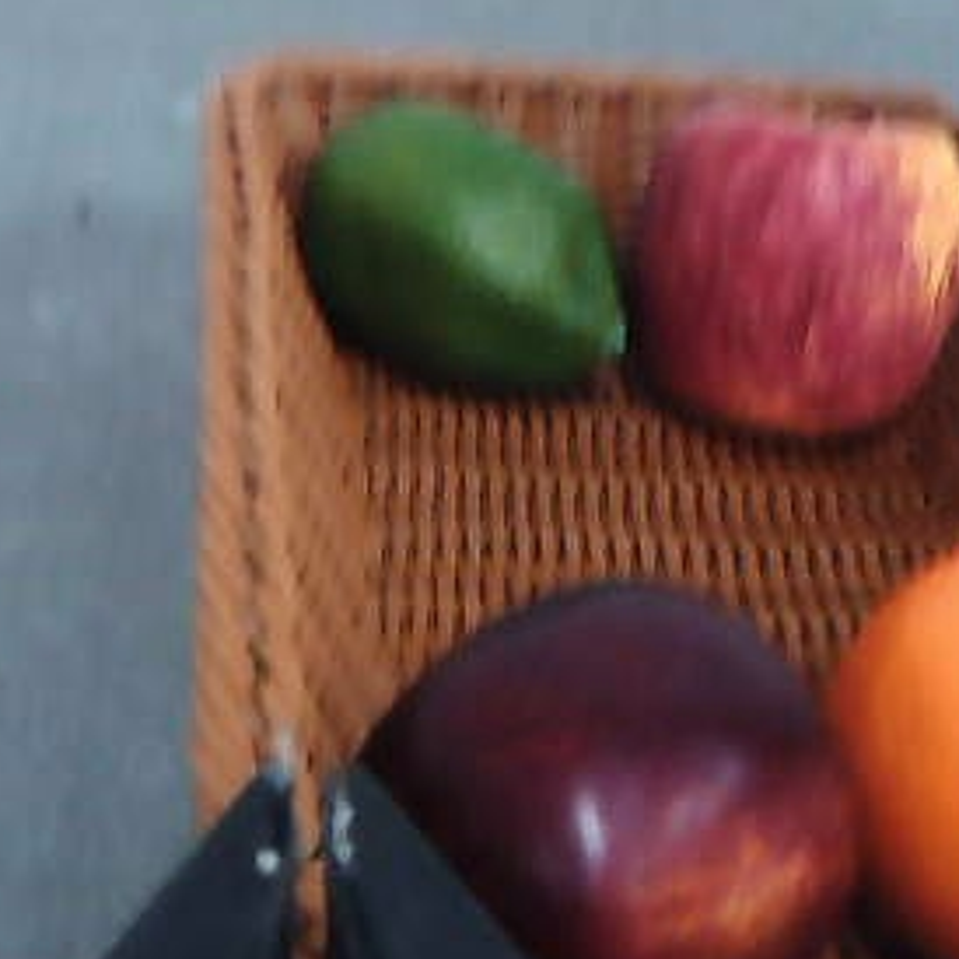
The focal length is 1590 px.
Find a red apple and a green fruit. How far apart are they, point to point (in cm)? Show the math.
Red apple: pixel (796, 260), depth ≈ 32.9 cm
Green fruit: pixel (456, 246), depth ≈ 34.5 cm
Difference in the image plane ≈ 6.9 cm
Depth difference = 34.5 - 32.9 = 1.6 cm
Total distance = √(difference in the image plane² + depth difference²) = √(6.9² + 1.6²) = 7.1 cm
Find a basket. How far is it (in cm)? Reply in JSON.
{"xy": [386, 509], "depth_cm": 33.4}
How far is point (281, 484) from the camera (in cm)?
24.8
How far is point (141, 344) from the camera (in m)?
0.404
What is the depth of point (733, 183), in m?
0.335
